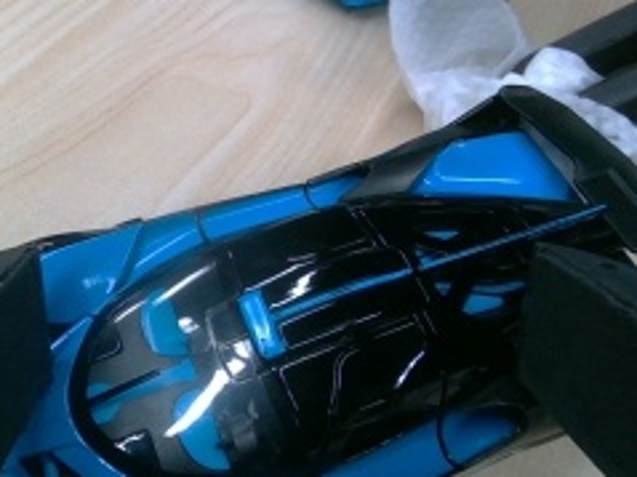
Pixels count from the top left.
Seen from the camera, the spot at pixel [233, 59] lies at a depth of 17.4 centimetres.
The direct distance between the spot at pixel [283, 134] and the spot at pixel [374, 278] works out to 7.3 centimetres.
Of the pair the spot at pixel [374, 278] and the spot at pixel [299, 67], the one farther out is the spot at pixel [299, 67].
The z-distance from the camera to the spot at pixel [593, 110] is 13.9 centimetres.
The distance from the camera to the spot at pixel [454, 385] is 10.1 centimetres.
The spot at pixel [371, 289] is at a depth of 10.1 centimetres.
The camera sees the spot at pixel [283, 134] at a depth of 16.2 centimetres.
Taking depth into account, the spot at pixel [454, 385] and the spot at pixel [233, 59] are 11.7 centimetres apart.
